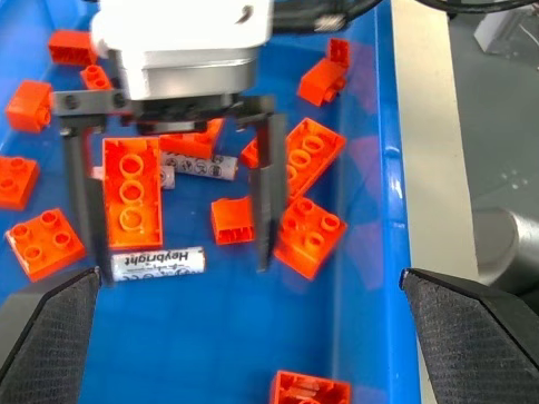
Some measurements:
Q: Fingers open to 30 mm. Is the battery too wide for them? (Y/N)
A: N
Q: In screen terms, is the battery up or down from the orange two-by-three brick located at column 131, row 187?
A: down
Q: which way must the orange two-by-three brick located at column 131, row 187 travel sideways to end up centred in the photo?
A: right
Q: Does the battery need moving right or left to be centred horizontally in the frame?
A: right
